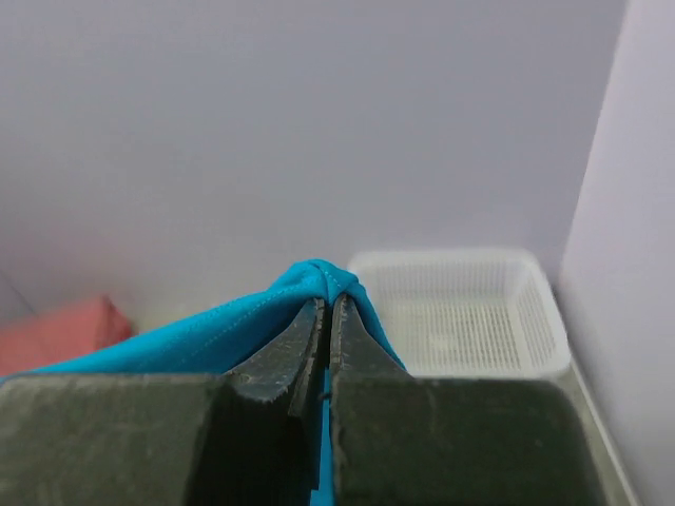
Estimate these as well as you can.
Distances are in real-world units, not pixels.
From point [643, 368] to point [639, 159] it is 273 mm.
From the viewpoint of this photo, point [275, 356] is 87 mm away.
The 3D distance between point [2, 261] and point [275, 356] comes to 1081 mm.
Comparing how far point [639, 159] and point [425, 108] are from the camera, the farther is point [425, 108].
Relative to the camera, point [361, 52] sits at a depth of 567 mm.
